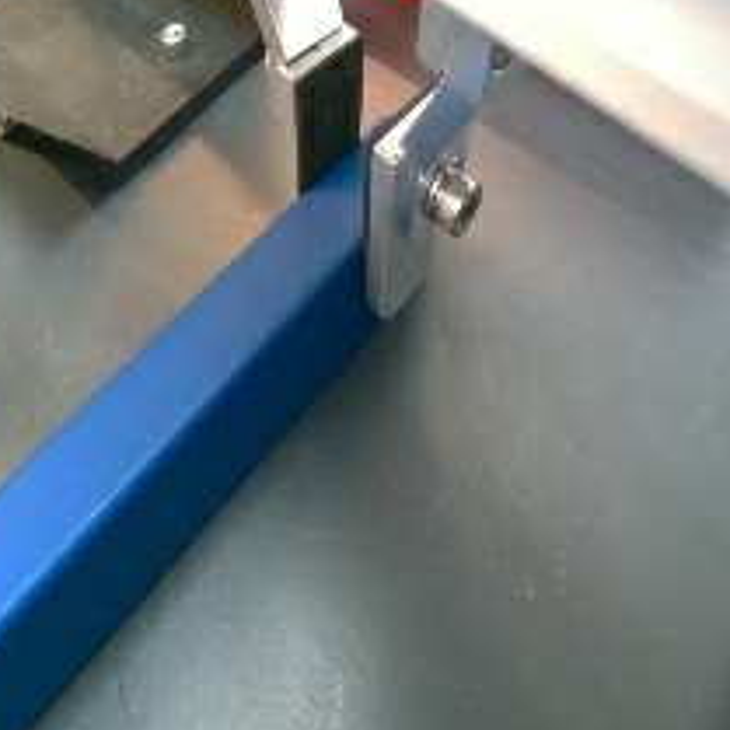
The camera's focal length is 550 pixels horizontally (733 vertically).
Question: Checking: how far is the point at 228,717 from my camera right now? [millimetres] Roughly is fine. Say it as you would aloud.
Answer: One hundred seventeen millimetres.

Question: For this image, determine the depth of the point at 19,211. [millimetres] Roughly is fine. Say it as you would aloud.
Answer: One hundred eighty-three millimetres.

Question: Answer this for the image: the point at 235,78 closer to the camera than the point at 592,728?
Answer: No.

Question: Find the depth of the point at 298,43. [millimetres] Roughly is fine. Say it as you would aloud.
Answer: One hundred twenty-eight millimetres.

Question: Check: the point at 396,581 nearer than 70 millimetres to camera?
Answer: No.

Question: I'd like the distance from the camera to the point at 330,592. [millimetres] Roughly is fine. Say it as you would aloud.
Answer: One hundred twenty-eight millimetres.

